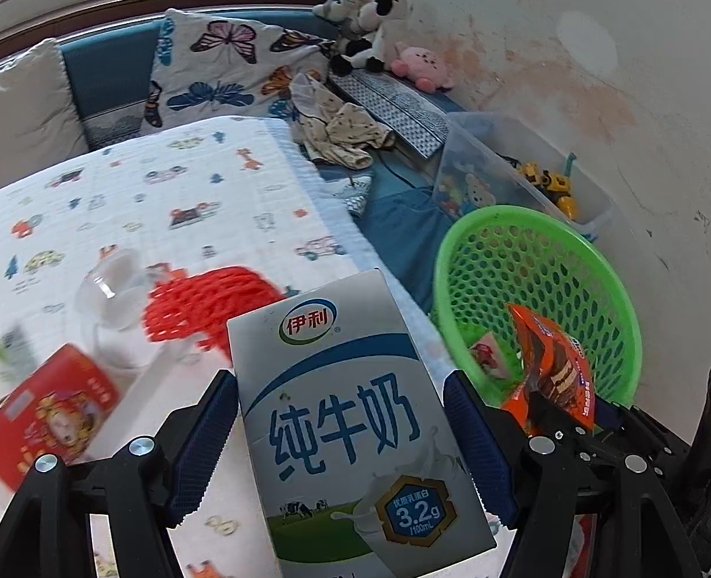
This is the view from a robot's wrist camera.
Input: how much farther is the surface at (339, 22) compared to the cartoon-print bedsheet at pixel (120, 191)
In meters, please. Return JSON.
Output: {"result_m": 0.717}
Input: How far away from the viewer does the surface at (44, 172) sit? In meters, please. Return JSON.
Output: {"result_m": 0.329}
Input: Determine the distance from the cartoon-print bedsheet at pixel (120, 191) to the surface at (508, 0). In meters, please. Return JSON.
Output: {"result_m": 1.111}
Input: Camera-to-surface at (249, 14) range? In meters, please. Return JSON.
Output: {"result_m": 0.913}
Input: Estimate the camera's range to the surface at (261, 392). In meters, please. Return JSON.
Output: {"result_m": 0.112}
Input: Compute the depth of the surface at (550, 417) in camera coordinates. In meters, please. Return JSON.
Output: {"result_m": 0.182}
